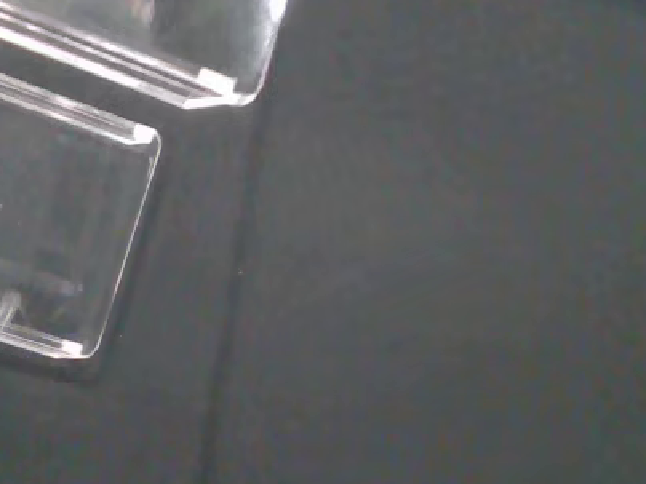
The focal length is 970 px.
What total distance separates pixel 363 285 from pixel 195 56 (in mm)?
225

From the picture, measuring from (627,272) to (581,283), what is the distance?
1.11 inches

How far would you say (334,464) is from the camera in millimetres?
381

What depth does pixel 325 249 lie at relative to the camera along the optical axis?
1.345ft

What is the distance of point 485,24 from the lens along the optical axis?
487mm

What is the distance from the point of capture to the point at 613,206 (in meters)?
0.479

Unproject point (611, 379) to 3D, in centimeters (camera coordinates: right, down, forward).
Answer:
(12.8, 6.1, 44.4)

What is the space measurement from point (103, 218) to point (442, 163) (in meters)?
0.160

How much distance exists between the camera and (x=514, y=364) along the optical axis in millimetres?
427

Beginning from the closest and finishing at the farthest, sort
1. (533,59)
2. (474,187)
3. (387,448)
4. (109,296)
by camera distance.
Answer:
(109,296)
(387,448)
(474,187)
(533,59)

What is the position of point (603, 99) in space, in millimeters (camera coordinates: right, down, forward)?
(142, -72, 500)

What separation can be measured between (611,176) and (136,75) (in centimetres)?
33.9

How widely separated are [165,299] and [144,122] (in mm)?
76

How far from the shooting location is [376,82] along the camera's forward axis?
45.0cm

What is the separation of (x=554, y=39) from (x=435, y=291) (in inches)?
6.42

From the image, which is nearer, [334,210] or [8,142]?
[8,142]

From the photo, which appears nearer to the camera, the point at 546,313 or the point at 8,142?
the point at 8,142

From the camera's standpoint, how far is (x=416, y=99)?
45.5 cm

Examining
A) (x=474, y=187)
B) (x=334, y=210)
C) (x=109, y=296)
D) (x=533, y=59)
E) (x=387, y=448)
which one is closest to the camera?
(x=109, y=296)

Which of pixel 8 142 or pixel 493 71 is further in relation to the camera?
pixel 493 71

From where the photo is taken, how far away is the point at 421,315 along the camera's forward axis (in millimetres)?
417

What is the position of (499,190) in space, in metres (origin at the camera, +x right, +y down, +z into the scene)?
(0.082, -0.024, 0.456)

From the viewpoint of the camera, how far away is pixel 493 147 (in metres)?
0.463
